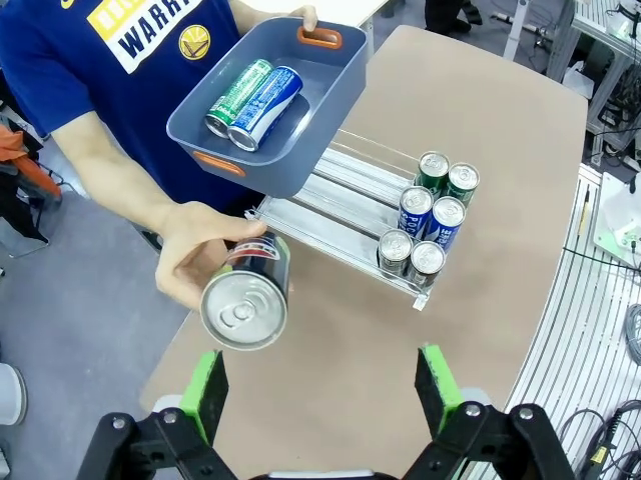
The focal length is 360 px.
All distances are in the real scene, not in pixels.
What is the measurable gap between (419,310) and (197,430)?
56.8 centimetres

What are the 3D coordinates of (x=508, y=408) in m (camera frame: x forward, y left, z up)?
(0.630, -0.390, -0.347)

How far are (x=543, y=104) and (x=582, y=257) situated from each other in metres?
0.398

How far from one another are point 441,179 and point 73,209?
225.6 centimetres

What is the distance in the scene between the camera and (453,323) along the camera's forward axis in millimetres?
599

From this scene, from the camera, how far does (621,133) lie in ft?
4.903

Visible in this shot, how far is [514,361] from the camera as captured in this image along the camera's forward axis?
1.822 feet

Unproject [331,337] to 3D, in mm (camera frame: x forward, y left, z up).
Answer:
(618, -16, -166)

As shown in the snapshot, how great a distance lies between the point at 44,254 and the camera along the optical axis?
6.022ft

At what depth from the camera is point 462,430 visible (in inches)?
3.47

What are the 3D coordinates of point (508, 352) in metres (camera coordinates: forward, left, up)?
(0.563, -0.331, -0.195)

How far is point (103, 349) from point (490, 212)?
1.806 metres

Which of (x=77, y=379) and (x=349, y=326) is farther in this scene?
(x=77, y=379)

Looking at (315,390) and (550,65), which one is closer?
(315,390)

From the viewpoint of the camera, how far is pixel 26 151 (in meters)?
1.521

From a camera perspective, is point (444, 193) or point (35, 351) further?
point (35, 351)

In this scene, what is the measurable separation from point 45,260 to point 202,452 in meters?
2.444

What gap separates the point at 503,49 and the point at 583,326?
2.198m

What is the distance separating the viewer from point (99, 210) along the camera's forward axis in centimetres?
189.4

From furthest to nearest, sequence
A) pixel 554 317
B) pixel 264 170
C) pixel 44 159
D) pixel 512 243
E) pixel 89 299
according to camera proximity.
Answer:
pixel 44 159 → pixel 89 299 → pixel 554 317 → pixel 512 243 → pixel 264 170

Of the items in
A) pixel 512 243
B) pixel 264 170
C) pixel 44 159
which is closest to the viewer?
pixel 264 170

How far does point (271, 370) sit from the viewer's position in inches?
23.93

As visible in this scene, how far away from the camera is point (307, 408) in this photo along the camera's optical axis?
575mm
